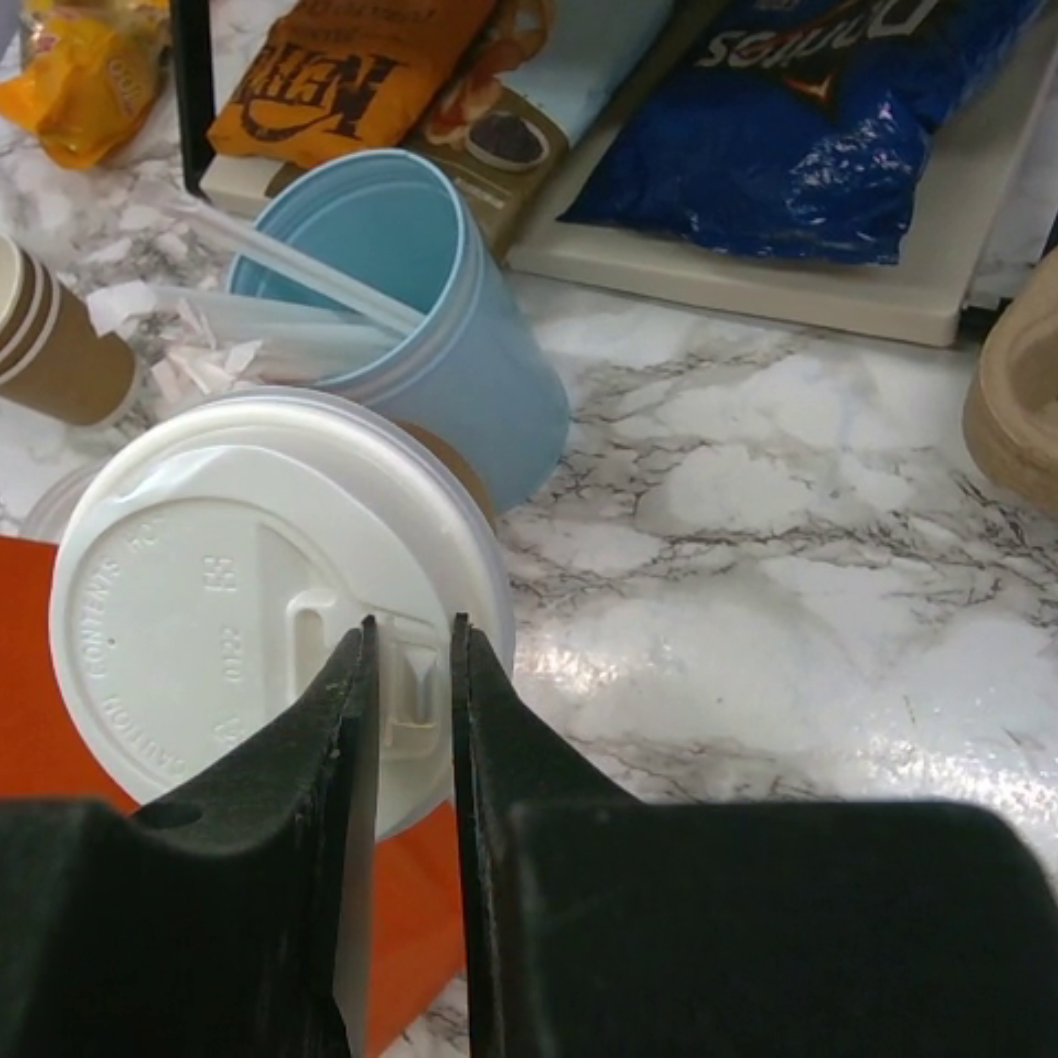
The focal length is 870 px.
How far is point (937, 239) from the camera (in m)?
0.38
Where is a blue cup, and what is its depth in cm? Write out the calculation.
Position in the image: (378, 214)
Endpoints: (322, 168), (504, 508)
Apparent span = √((504 - 322)² + (508 - 168)²) = 386 px
True span ≈ 17.8 cm
Depth = focal length · true span / apparent span = 870 · 17.8 / 386 = 40.1 cm
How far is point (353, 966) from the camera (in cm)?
9.7
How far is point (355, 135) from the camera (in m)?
0.47
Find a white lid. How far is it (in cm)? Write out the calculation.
Position in the image: (276, 516)
Endpoints: (55, 571), (513, 638)
Apparent span = √((513 - 55)² + (638 - 571)²) = 463 px
True span ≈ 8.4 cm
Depth = focal length · true span / apparent span = 870 · 8.4 / 463 = 15.8 cm
